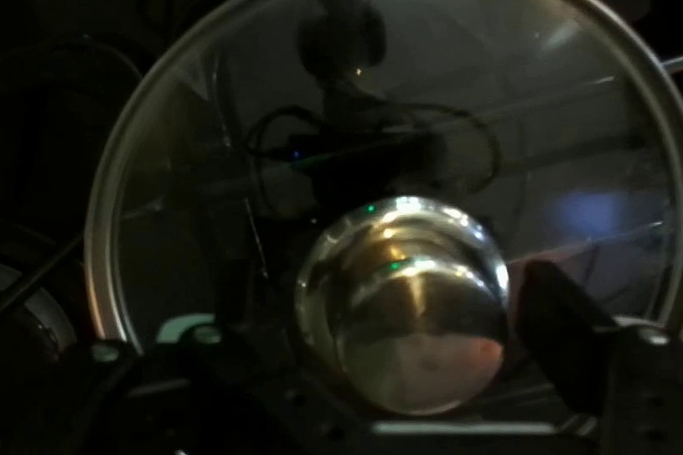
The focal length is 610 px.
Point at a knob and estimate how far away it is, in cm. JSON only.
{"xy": [417, 334], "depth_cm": 15.2}
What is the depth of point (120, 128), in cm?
18.4
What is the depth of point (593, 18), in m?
0.17
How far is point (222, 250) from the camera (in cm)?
21.3
